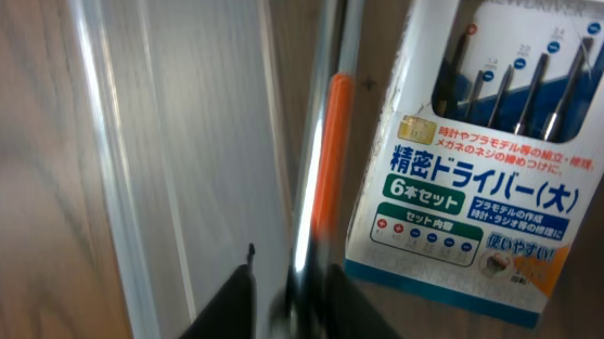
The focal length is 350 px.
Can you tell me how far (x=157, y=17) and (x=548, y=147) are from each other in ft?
0.561

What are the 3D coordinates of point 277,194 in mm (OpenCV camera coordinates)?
(-12, 12, 172)

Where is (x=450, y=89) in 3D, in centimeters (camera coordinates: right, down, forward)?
(5.5, -3.0, 13.2)

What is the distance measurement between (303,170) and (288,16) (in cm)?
6.9

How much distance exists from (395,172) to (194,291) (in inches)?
5.03

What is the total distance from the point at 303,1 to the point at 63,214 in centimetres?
17.5

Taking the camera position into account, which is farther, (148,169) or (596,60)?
(148,169)

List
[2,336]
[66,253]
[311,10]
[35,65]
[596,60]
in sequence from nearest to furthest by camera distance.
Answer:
[596,60] → [311,10] → [35,65] → [66,253] → [2,336]

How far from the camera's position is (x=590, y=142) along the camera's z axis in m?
0.120

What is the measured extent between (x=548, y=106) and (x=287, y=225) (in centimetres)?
11.6

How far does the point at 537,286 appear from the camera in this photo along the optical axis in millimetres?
132

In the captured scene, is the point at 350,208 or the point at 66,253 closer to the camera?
the point at 350,208

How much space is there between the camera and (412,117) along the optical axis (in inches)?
5.01

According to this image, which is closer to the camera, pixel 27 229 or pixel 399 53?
pixel 399 53

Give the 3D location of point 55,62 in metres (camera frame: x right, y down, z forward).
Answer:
(-0.130, -0.056, 0.177)

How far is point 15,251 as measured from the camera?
0.206m

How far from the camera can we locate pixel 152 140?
0.177 m

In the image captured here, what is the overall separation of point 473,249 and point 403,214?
2.8cm

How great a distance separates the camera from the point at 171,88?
0.169m

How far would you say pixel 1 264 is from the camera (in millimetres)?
210

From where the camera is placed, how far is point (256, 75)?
161mm

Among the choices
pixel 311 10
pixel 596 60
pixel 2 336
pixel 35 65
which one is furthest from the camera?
pixel 2 336

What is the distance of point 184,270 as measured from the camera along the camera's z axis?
188 mm
